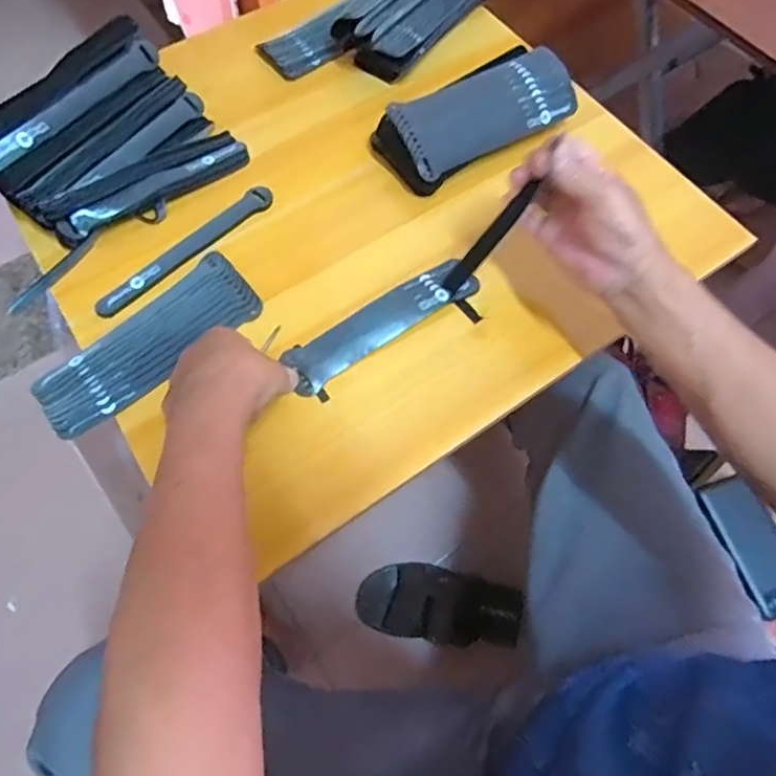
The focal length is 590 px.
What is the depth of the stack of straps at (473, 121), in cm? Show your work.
Edge pixels: (386, 163), (563, 63)
Actual size ≈ 21.2 cm
Apparent size = √((563 − 386)² + (163 − 63)²) = 203 px
Distance from the camera = focal length × actual size ÷ apparent size = 590 × 21.2 ÷ 203 = 61.6 cm
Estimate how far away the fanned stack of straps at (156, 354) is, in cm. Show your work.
Edge pixels: (49, 423), (244, 278)
Actual size ≈ 21.7 cm
Apparent size = √((244 − 49)² + (423 − 278)²) = 243 px
Distance from the camera = focal length × actual size ÷ apparent size = 590 × 21.7 ÷ 243 = 52.7 cm
